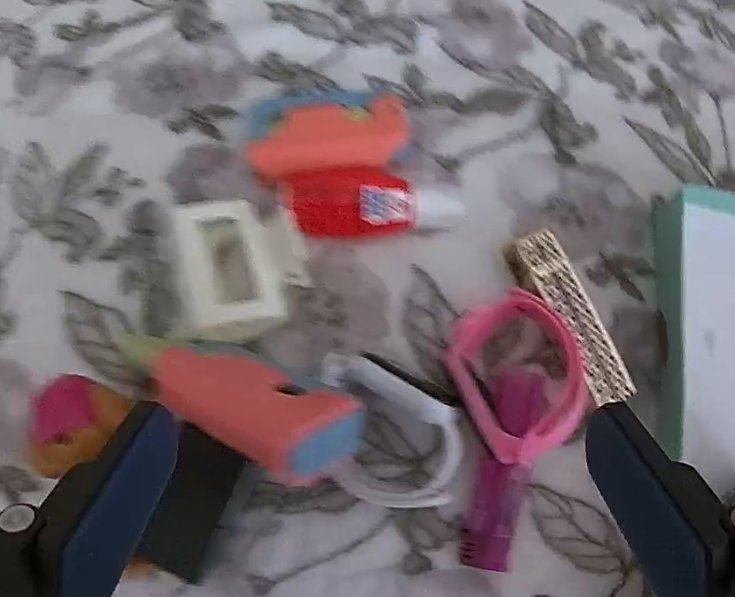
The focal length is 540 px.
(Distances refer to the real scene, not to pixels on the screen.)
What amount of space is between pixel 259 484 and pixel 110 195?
5.82 inches

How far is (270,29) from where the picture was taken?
0.858ft

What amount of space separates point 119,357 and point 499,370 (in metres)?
0.157

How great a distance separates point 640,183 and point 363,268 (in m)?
0.149

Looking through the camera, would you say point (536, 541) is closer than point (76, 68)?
Yes

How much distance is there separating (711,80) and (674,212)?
143mm

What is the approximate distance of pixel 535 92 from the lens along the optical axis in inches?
10.05

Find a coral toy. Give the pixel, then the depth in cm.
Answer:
(250, 415), 15.2 cm

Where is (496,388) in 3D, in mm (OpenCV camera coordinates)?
(51, 36, 206)

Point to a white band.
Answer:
(407, 446)

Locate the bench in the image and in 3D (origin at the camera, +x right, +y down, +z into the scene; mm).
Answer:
(50, 29), at (-203, -166, 263)

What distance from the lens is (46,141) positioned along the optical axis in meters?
0.237

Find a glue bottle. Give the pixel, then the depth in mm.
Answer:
[359, 211], 213 mm

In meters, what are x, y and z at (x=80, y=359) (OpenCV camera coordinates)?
(-0.123, 0.028, 0.206)

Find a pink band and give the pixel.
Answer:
(511, 389)

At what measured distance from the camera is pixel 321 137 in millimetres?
219

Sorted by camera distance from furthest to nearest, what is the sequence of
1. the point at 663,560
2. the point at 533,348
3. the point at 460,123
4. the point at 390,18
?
the point at 390,18, the point at 460,123, the point at 533,348, the point at 663,560

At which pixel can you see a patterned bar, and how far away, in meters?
(572,328), 0.204 meters

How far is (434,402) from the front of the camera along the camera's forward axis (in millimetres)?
175

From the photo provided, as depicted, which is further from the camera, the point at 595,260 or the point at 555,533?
the point at 595,260

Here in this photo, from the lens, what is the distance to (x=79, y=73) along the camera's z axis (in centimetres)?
25.2

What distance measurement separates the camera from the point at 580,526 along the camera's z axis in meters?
0.194

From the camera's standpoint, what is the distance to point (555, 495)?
7.77 inches
